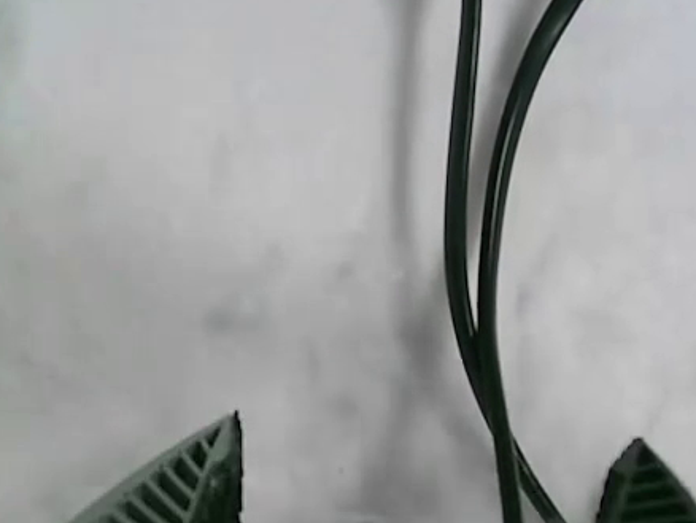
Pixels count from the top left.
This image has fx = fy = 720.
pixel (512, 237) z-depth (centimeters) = 15.4
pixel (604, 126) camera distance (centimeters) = 15.7
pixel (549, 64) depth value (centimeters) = 15.6
